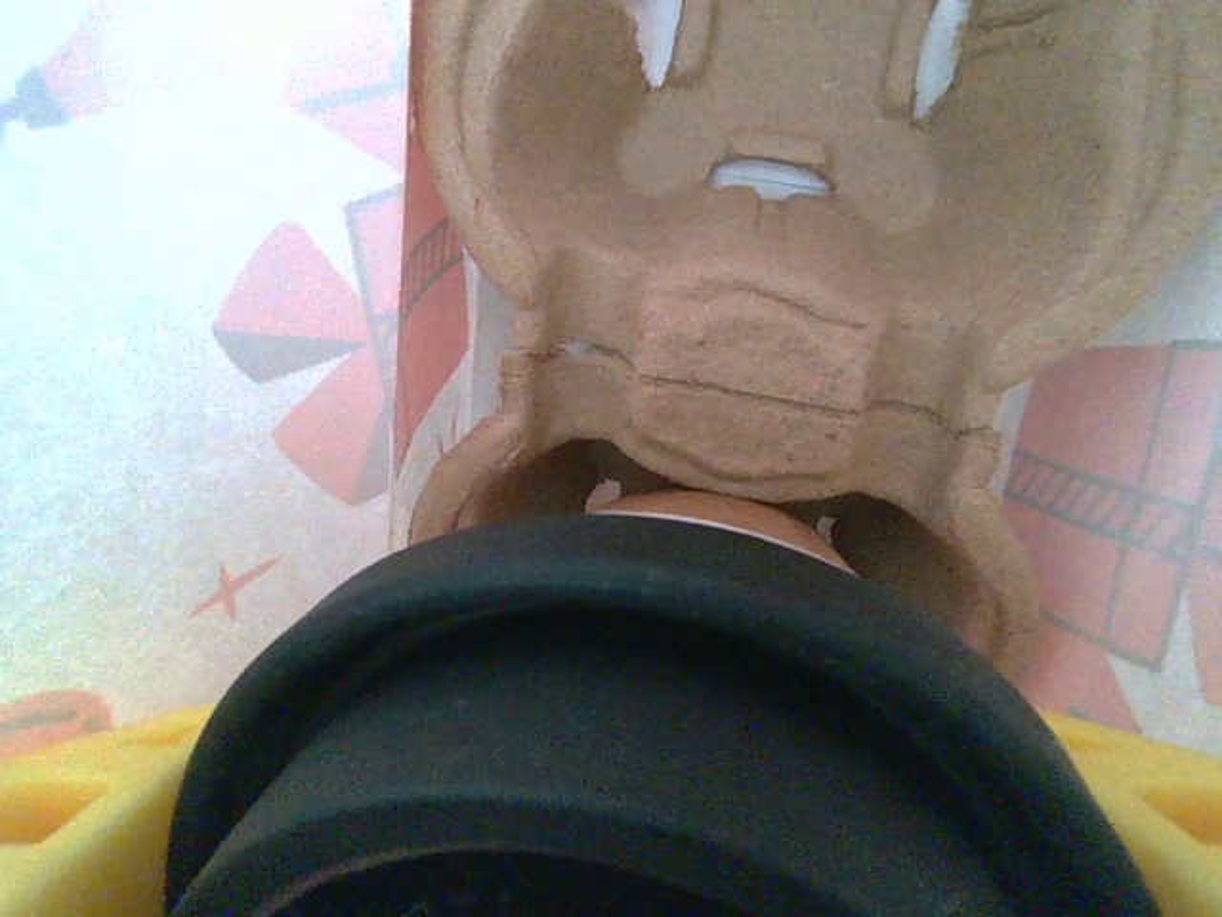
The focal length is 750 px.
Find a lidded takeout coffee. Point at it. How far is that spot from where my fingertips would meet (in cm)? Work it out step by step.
Where the fingertips would meet: at (621, 733), depth ~ 9.3 cm
Lidded takeout coffee: at (650, 707), depth ~ 5.6 cm
Ahead = object depth - fingertip depth = 5.6 - 9.3 = -3.7 cm
Right of the fingertips ~ 0.2 cm
Down from the fingertips ~ -1.6 cm
Distance = sqrt(ahead**2 + right**2 + down**2) = sqrt((-3.7)**2 + 0.2**2 + (-1.6)**2) = 4.0 cm
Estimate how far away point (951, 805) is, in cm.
6.1
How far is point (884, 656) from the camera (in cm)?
5.9
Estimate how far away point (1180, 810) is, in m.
0.070
